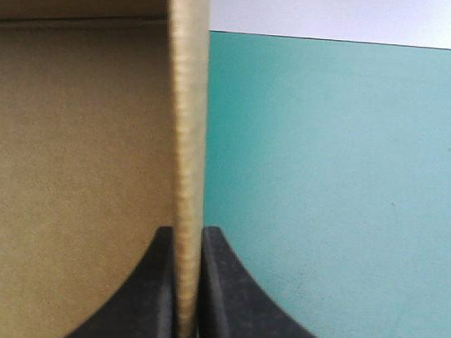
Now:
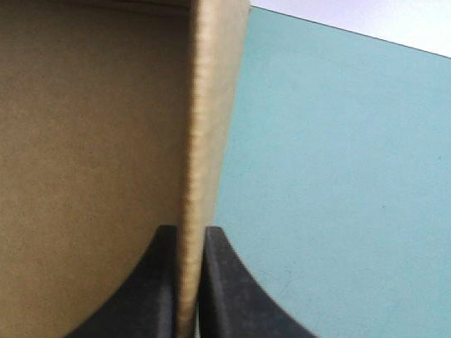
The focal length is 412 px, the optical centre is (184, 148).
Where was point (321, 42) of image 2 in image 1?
[323, 55]
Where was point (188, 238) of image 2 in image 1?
moved
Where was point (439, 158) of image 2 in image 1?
[450, 150]
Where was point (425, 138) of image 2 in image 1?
[434, 132]
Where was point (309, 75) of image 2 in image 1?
[313, 88]
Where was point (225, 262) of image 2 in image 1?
on the gripper
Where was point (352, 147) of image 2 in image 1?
[358, 150]
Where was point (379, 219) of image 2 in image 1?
[389, 217]
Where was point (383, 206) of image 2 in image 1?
[393, 203]
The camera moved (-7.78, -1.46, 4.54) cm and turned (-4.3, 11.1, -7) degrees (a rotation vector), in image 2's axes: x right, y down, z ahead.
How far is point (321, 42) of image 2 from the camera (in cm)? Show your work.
Match in image 1: (323, 55)
Lens distortion: small
Without the rotation = (323, 55) rotated by (4.3, -11.1, 7) degrees = (252, 40)
Parallax in x = 252 − 321 = -69 px
Pixels from centre = 252 − 184 = 68 px
Depth = (focal length × move right − pixels from centre × move ahead) / parallax = (412 × (-7.78) − 68 × 4.54) / (-69) = (-3205.36 − 308.72) / (-69) = -3514.08 / (-69) = 50.9 cm
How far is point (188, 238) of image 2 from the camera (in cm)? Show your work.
Match in image 1: it moved, so can't triangulate
Depth ≈ 9.4 cm
